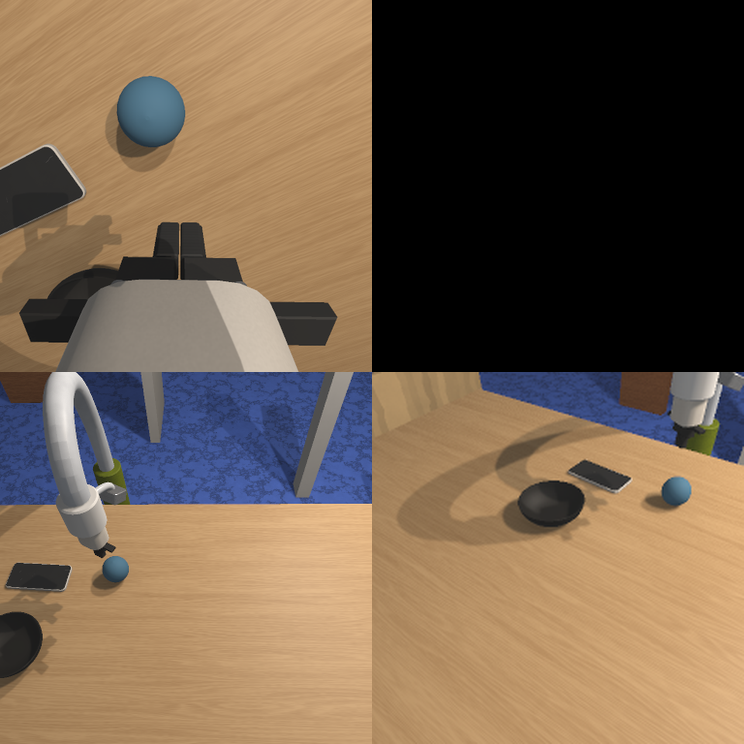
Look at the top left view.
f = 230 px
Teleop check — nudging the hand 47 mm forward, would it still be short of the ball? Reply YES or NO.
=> YES
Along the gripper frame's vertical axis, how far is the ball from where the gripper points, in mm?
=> up by 49 mm
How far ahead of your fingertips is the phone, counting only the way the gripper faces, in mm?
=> 161 mm
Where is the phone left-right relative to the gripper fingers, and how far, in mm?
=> left by 201 mm
